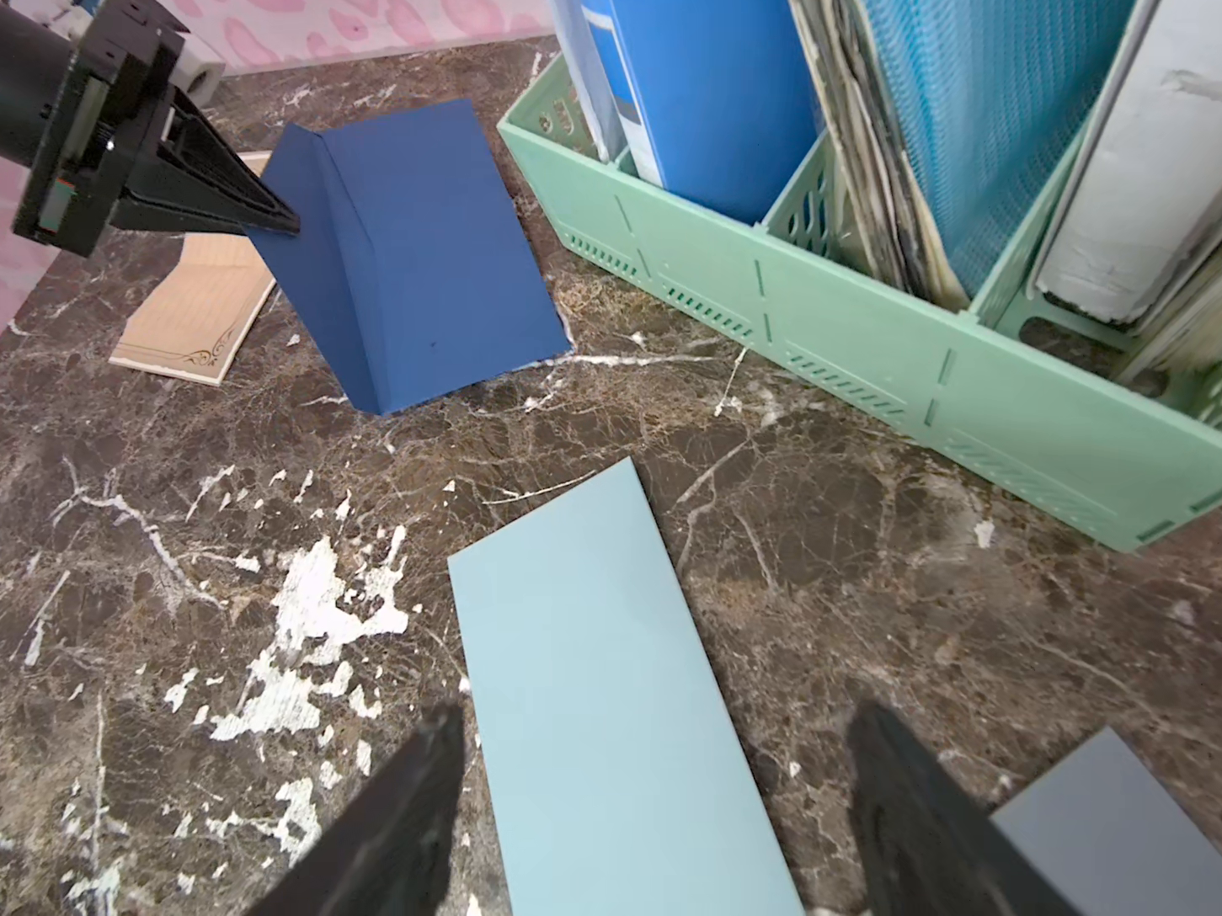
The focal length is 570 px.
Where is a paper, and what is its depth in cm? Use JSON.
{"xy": [635, 829], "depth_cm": 22.9}
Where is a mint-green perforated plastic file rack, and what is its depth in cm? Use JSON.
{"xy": [1123, 461], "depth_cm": 18.2}
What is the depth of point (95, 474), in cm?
41.2
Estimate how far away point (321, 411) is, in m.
0.374
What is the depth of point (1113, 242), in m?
0.219
